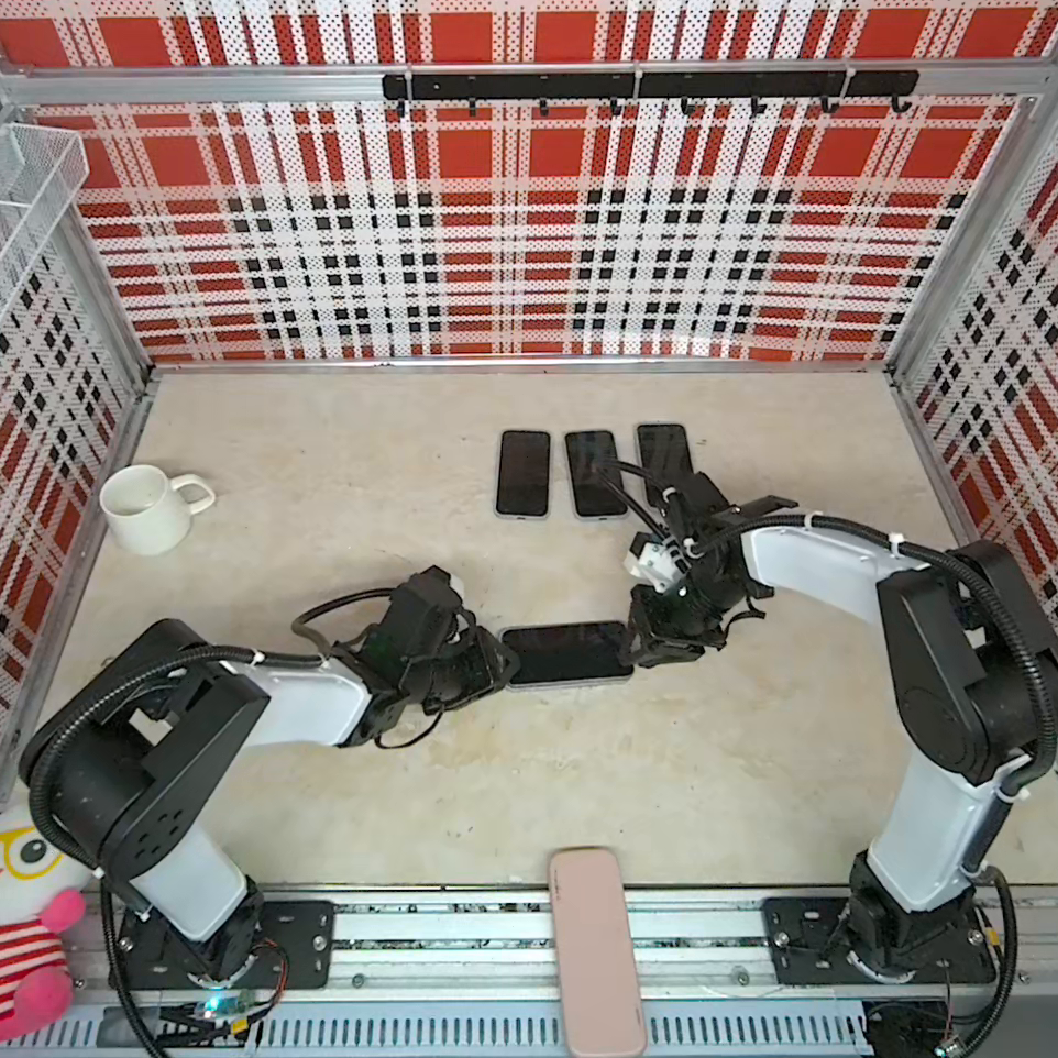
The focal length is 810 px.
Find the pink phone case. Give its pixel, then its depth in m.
(602, 1012), 0.689 m
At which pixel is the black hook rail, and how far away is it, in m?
(828, 87), 0.898 m
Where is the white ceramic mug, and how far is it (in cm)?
(146, 510), 97.4 cm
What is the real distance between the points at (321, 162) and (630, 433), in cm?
55.4
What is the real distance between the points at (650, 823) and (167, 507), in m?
0.661
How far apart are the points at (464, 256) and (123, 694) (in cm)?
79.8
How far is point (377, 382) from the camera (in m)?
1.228
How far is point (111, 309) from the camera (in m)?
1.159
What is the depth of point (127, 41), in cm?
89.0
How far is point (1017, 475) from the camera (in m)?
1.012
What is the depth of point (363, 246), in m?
1.124
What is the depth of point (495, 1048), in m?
0.703
